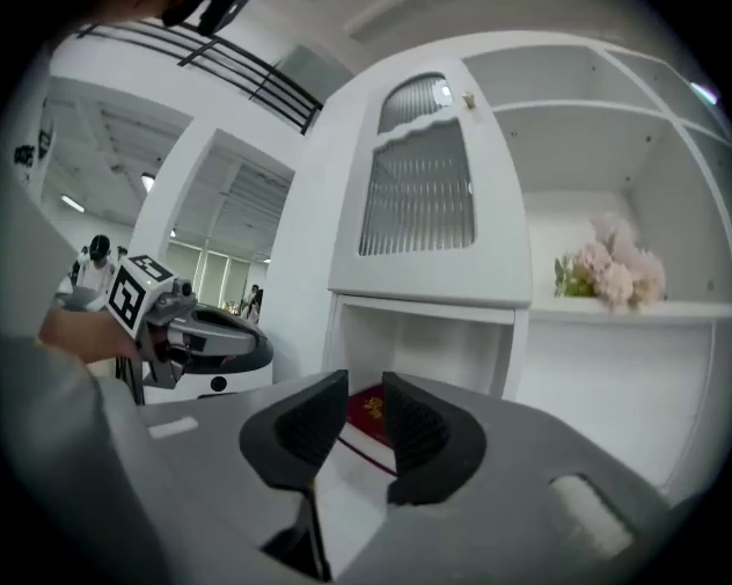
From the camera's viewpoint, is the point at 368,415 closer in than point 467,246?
No
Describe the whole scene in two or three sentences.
A gripper with dark jaws points toward a white cabinet that has a ribbed glass door and open shelves, one of them holding pale pink flowers. A dark red item with a gold-coloured design is visible between the jaws. To the left, another device with a black-and-white marker is being held up, and people can be seen in the background of a large white room with a black railing above.
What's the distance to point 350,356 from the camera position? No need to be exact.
Approximately 0.32 meters.
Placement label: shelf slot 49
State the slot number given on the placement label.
The placement label gives slot number 49.
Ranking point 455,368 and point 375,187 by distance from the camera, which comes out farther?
That would be point 455,368.
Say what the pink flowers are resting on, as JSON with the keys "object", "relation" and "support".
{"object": "pink flowers", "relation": "on", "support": "white shelf"}
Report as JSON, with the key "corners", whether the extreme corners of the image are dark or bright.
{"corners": "dark"}
